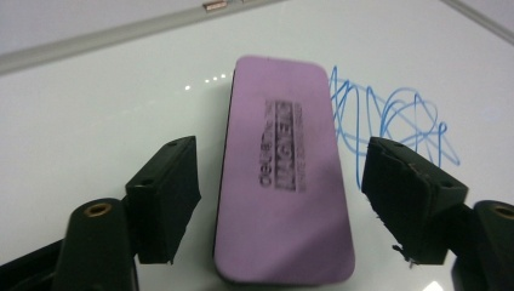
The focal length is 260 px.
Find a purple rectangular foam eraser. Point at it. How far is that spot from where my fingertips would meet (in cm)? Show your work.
Where the fingertips would meet: at (279, 163), depth ≈ 11.4 cm
Purple rectangular foam eraser: at (284, 245), depth ≈ 8.5 cm
Ahead = object depth − fingertip depth = 8.5 − 11.4 = -2.9 cm
Right of the fingertips ≈ -0.1 cm
Down from the fingertips ≈ 2.5 cm
Distance = √(ahead² + right² + down²) = √((-2.9)² + (-0.1)² + 2.5²) = 3.8 cm
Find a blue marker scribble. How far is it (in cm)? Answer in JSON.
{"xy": [399, 118], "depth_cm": 17.3}
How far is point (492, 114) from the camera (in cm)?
18.7
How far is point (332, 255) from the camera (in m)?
0.095
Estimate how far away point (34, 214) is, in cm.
11.6
